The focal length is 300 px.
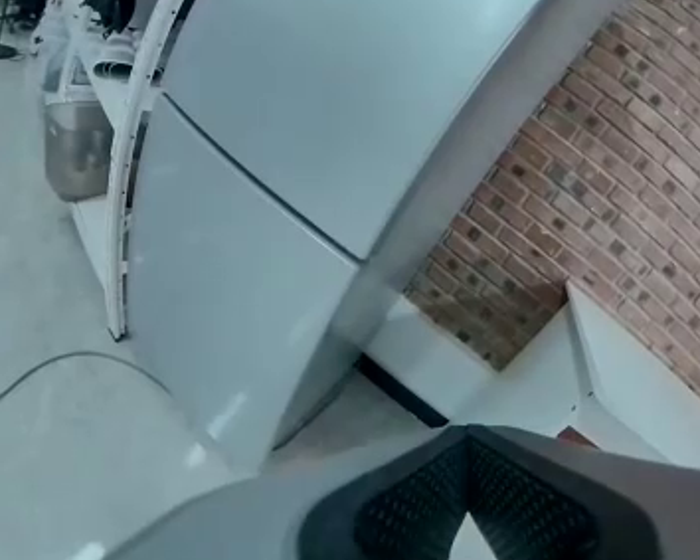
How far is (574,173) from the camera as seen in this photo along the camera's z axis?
0.64 m

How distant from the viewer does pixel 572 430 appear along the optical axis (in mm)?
318

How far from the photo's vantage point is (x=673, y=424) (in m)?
0.27

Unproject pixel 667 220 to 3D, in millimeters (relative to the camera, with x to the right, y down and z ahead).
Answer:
(844, -173, 503)

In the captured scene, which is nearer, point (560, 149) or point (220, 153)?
point (220, 153)

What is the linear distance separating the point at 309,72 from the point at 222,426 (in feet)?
2.37

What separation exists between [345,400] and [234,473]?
1.396 ft

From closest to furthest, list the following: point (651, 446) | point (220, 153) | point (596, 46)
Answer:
point (651, 446)
point (220, 153)
point (596, 46)

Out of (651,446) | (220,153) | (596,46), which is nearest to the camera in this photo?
(651,446)

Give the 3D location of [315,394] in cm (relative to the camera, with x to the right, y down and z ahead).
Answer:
(-9.6, 28.6, 75.7)

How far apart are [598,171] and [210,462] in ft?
4.21

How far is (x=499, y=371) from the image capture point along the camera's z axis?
2.937ft

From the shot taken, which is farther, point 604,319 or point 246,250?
point 604,319

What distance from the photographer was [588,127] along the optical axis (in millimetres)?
583

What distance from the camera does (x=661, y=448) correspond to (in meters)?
0.20

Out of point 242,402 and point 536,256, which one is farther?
point 536,256

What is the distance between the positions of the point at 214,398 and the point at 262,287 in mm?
363

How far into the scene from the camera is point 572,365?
39.8 centimetres

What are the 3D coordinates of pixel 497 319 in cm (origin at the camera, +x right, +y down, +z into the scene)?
(45.8, 13.0, 86.2)

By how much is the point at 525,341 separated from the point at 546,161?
1.867 ft

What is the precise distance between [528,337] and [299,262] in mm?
772

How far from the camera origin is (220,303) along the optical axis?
0.52 meters

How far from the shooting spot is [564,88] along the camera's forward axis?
1.949 ft
